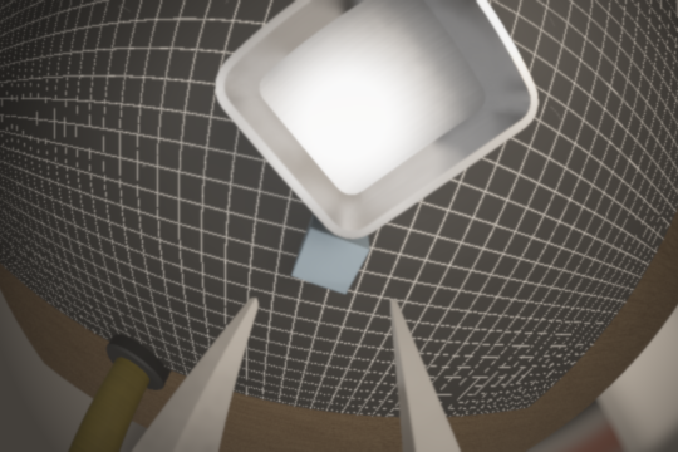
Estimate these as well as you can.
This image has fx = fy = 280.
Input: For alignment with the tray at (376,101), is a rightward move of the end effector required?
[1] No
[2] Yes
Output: 2
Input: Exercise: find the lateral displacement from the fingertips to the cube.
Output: 0.2 cm to the right
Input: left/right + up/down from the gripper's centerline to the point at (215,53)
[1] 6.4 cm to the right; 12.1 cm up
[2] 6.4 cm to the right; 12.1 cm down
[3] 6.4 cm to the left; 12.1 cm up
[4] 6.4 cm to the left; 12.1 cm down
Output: 3
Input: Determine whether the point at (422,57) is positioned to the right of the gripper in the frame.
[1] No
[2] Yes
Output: 2
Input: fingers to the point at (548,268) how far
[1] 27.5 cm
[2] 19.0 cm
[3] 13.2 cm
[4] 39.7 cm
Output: 2
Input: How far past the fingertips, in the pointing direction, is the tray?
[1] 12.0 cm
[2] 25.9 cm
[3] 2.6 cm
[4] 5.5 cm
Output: 4
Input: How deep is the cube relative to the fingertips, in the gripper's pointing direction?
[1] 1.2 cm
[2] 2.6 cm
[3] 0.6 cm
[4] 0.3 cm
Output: 2
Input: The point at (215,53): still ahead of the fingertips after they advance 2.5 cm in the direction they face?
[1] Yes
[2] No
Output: 1
